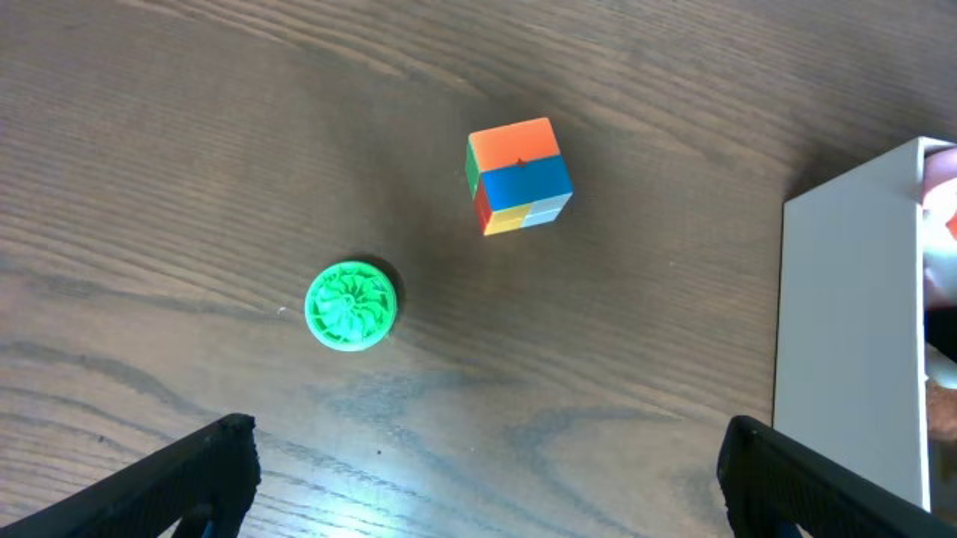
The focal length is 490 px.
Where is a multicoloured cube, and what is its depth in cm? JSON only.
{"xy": [519, 184], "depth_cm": 27.4}
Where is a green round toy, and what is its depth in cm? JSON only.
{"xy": [350, 308], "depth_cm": 27.6}
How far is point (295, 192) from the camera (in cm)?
31.2
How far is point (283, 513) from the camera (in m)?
0.272
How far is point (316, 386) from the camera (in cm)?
28.8
